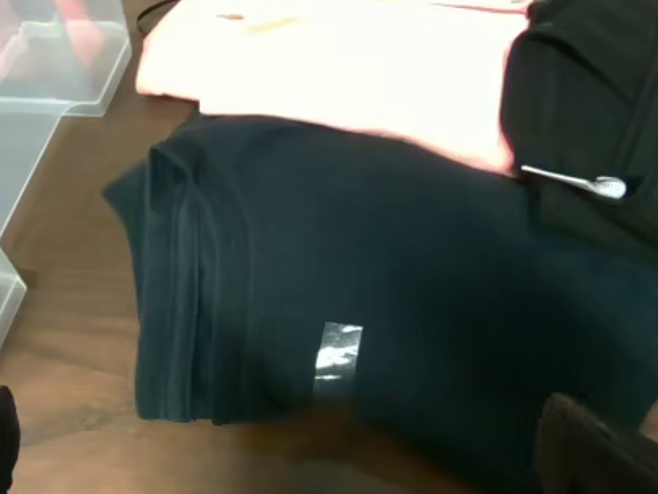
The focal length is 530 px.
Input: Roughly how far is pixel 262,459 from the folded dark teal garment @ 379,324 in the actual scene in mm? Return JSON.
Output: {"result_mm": 64}
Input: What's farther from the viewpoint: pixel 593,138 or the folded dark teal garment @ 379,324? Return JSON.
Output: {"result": "pixel 593,138"}
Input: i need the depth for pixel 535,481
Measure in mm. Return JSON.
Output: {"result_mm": 161}
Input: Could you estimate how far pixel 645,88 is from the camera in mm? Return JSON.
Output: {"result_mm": 225}
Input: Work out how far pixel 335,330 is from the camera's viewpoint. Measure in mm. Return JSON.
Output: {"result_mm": 168}
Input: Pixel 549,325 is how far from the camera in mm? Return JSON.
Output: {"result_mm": 172}
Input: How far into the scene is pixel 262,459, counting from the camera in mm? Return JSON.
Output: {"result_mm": 181}
